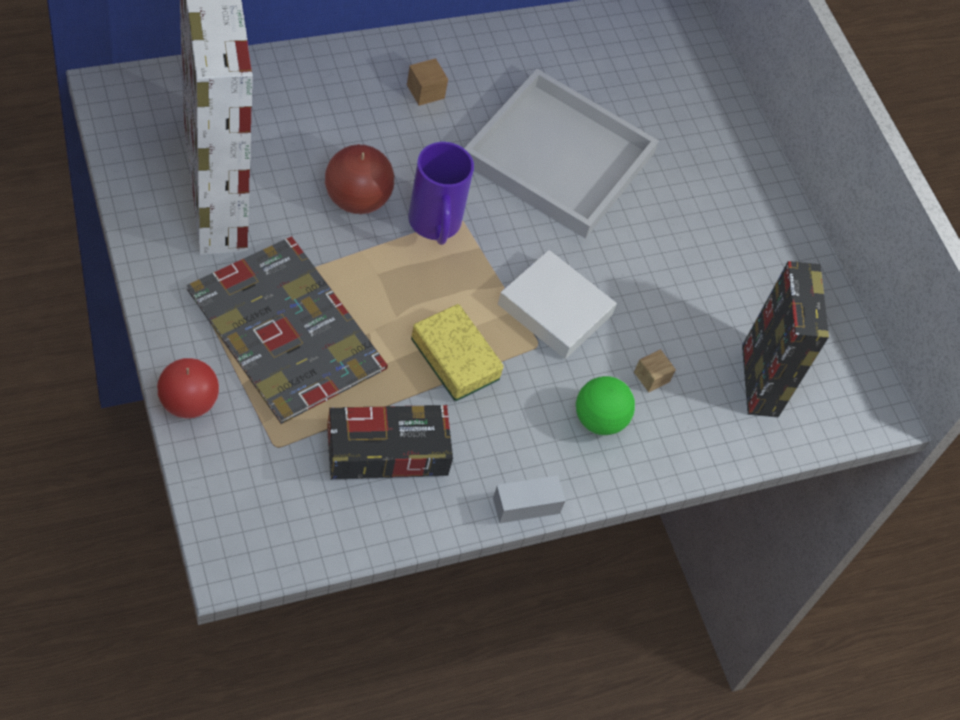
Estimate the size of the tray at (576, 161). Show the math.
True size ~ 19.0 cm
Opposite edges: (497, 113), (623, 190)
Size in pixels = sqrt((623 - 497)**2 + (190 - 113)**2) = 148 px
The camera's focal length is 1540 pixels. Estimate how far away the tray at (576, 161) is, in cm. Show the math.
Depth = focal length * true size / size in pixels = 1540 * 19.0 / 148 = 197.7 cm
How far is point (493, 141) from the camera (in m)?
1.94
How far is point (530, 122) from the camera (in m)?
1.97
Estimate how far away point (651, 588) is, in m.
2.59
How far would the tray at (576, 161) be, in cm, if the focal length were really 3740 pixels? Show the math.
Depth = focal length * true size / size in pixels = 3740 * 19.0 / 148 = 480.1 cm
